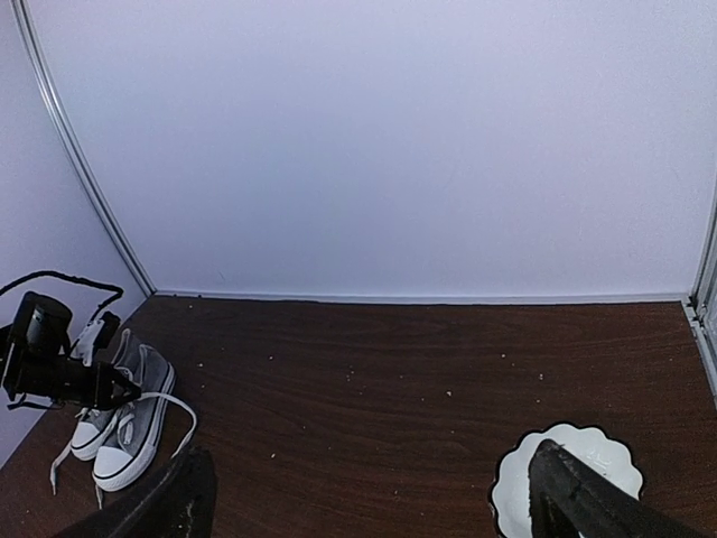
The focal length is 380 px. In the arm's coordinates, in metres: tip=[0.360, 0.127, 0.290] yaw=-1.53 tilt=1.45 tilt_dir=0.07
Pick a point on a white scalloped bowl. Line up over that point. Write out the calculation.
White scalloped bowl: pixel (606, 454)
Spot straight below the gripper: below the picture
Error right in the picture ~ 0.163 m
Error up in the picture ~ 0.094 m
Picture right, in the arm's axes = (cos(yaw), sin(yaw)) = (cos(-1.53), sin(-1.53)) = (0.041, -0.999)
Picture up, in the arm's axes = (-sin(yaw), cos(yaw)) = (0.999, 0.041)
Move = error right * picture right + error up * picture up = 0.163 * (0.041, -0.999) + 0.094 * (0.999, 0.041) = (0.101, -0.159) m
Goal = tip + move = (0.360, 0.127) + (0.101, -0.159) = (0.461, -0.032) m
Distance to move = sqrt(0.101**2 + (-0.159)**2) = 0.188 m
Lined up before moving (within 0.02 m)? 0.188 >= 0.02, so no
